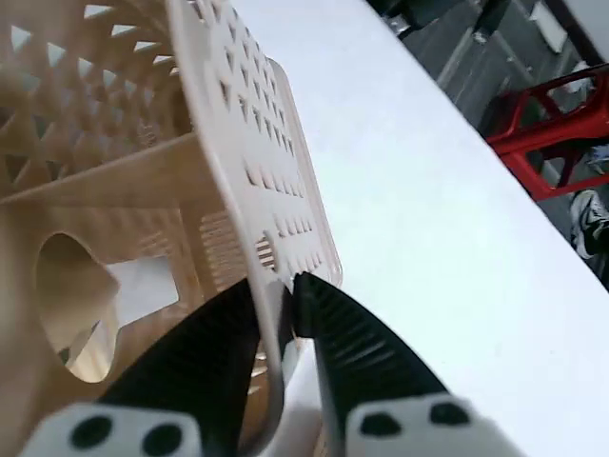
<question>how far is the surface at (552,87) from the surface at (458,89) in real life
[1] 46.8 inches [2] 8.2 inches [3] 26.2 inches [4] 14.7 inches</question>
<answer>4</answer>
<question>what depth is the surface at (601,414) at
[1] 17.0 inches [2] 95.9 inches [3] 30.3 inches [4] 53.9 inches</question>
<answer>1</answer>
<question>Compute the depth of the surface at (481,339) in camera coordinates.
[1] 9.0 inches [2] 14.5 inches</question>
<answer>2</answer>
